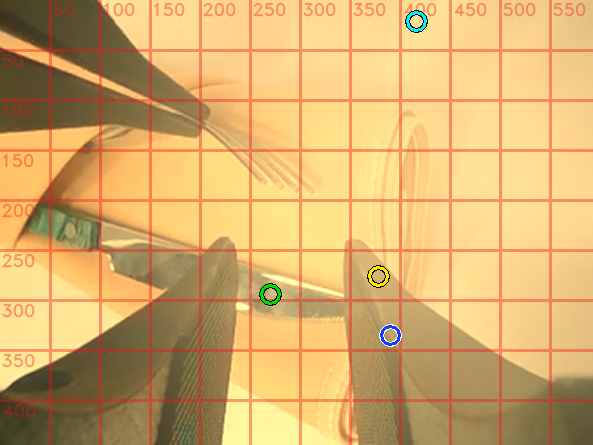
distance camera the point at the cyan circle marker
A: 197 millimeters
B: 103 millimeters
A
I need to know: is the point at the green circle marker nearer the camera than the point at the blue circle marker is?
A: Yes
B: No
B
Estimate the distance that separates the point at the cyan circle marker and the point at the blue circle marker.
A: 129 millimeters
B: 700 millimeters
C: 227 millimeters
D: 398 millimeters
A
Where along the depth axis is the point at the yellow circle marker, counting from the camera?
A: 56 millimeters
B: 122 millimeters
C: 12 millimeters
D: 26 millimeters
B
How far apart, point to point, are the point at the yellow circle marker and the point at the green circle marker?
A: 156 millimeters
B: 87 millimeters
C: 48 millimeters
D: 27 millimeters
B
